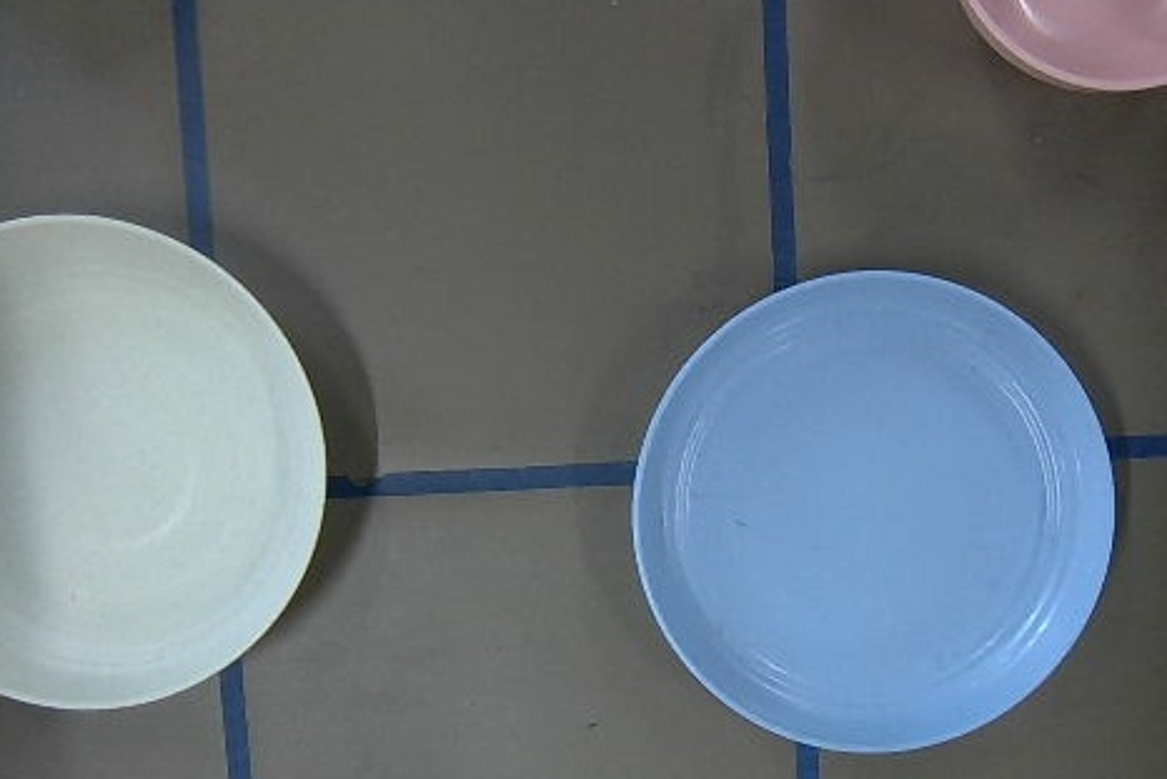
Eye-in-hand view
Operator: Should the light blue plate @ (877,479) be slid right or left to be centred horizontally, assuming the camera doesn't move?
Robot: Left.
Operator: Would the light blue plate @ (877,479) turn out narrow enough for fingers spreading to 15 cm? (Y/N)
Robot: N.
